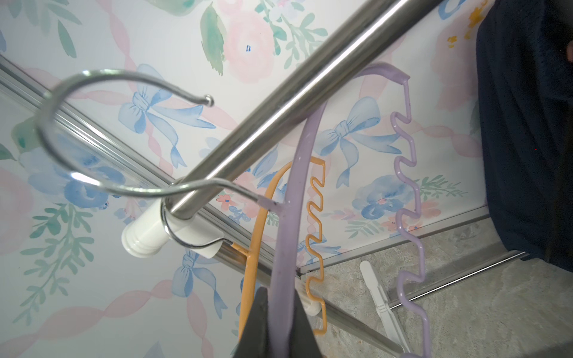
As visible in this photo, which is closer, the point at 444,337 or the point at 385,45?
the point at 385,45

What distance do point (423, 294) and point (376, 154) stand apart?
1.063 feet

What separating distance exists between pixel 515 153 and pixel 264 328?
445 mm

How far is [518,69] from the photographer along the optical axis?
0.780ft

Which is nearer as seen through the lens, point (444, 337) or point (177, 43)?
point (177, 43)

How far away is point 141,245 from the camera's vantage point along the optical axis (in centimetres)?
14.4

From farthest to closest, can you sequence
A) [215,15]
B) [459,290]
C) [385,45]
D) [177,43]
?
[459,290]
[177,43]
[215,15]
[385,45]

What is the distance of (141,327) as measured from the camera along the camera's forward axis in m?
0.348

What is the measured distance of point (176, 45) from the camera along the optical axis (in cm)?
32.4

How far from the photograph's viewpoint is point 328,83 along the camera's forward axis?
10.0 centimetres

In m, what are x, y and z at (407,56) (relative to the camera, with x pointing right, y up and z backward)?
(0.200, 0.189, -0.320)

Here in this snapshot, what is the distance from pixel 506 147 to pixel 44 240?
0.727 metres

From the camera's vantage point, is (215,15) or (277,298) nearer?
(277,298)

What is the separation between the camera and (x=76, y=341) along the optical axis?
28.3 cm

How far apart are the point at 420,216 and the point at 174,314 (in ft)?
2.066

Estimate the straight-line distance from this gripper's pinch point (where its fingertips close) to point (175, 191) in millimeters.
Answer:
88

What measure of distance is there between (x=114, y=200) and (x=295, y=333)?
0.474 meters

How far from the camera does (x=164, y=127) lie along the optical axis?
414 mm

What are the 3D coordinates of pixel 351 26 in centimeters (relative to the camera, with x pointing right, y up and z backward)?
(3.1, 6.7, -9.1)

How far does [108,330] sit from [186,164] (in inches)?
12.03

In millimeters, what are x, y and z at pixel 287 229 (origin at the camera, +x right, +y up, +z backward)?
(2, -19, -86)

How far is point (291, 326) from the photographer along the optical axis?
0.069m

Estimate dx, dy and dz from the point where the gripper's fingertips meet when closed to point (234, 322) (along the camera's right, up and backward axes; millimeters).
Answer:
(-119, -278, -407)

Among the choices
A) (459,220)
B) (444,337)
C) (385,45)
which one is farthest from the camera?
(459,220)

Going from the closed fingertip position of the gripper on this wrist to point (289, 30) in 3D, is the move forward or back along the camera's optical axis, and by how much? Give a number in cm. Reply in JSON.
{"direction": "forward", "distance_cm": 21.1}

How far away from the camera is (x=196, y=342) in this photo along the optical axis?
41.1cm

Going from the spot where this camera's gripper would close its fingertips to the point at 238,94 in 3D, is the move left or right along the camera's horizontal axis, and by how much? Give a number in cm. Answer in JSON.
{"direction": "left", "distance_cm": 8.2}
